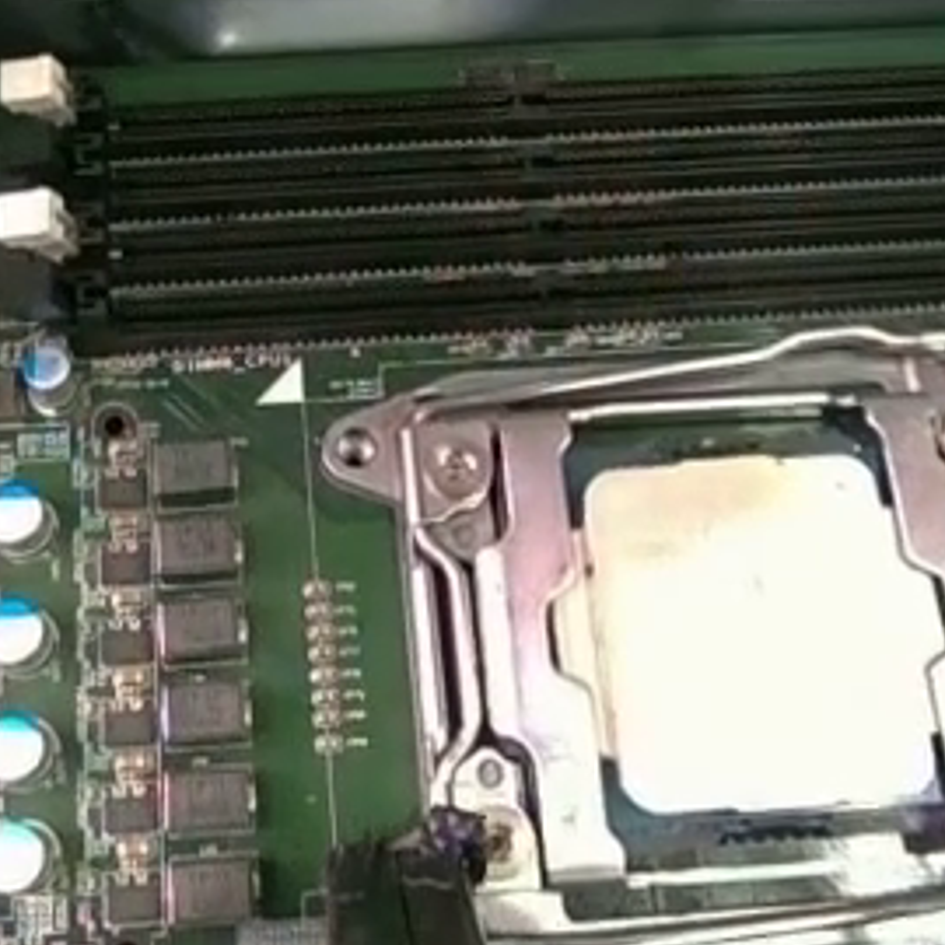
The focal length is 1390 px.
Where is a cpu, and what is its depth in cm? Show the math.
Pixel: (761, 635)
Edges: (745, 456), (755, 810)
Size in pixels = √((755 - 745)² + (810 - 456)²) = 354 px
Physical size ≈ 4.4 cm
Depth = focal length × physical size / size in pixels = 1390 × 4.4 / 354 = 17.3 cm
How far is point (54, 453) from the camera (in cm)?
18.9
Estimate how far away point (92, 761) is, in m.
0.175
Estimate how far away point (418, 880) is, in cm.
14.5
